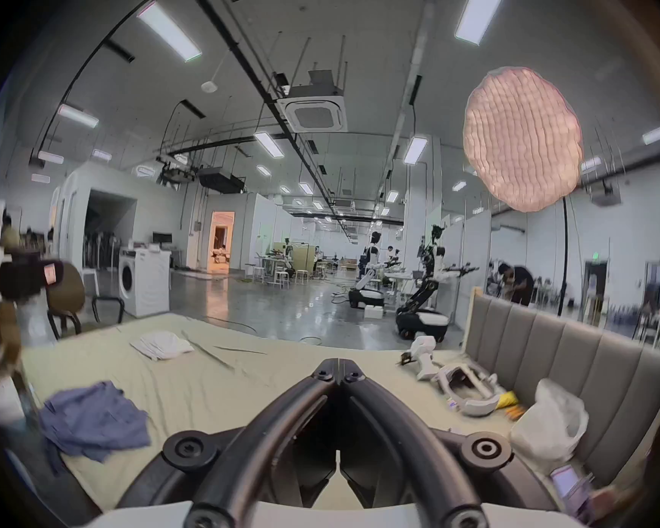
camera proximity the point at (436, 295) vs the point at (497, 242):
The point at (436, 295)
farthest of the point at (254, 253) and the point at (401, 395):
The point at (254, 253)
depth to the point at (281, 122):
3.71 m
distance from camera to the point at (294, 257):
7.37 m
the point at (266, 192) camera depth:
7.98 m
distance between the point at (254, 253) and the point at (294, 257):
1.40 m
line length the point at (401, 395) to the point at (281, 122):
4.70 m
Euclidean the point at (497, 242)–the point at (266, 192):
10.11 m
